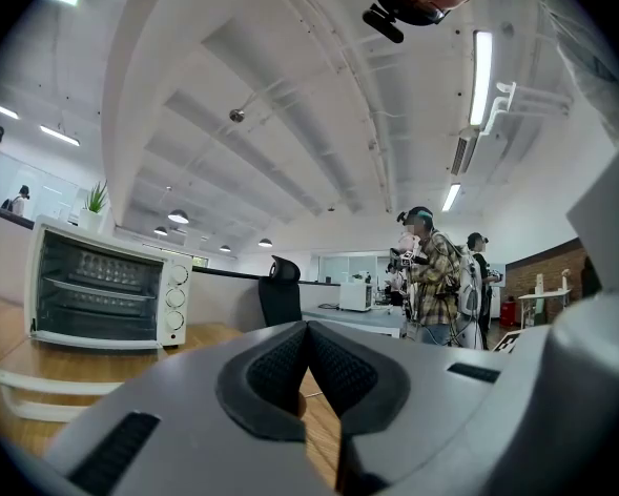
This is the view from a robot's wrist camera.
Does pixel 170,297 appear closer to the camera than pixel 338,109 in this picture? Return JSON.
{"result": true}
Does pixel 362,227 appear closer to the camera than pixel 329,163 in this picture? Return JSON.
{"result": false}
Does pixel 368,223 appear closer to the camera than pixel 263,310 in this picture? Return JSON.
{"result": false}
